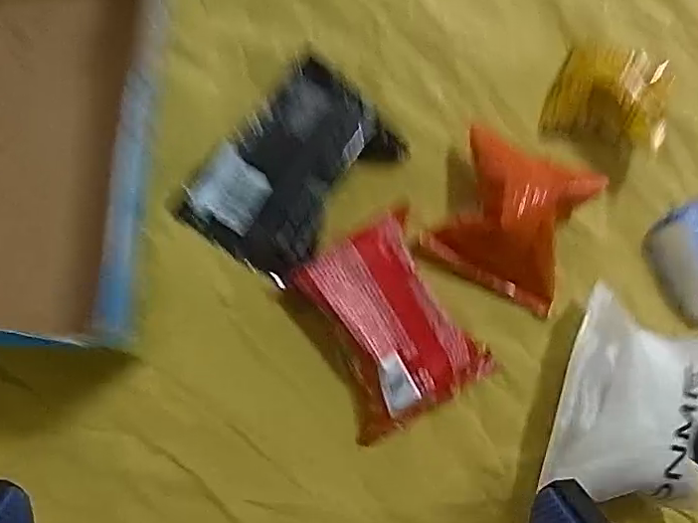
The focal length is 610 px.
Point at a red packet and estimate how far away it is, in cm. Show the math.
Pixel: (409, 354)
Endpoints: (335, 245), (431, 408)
Apparent span = √((431 - 335)² + (408 - 245)²) = 189 px
Real span ≈ 9.6 cm
Depth = focal length · real span / apparent span = 610 · 9.6 / 189 = 31.0 cm
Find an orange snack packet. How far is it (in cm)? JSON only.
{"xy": [502, 247], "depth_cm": 31.4}
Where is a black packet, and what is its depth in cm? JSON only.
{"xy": [254, 198], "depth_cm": 31.3}
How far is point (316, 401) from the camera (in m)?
0.30
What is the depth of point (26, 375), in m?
0.29
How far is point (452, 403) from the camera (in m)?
0.31
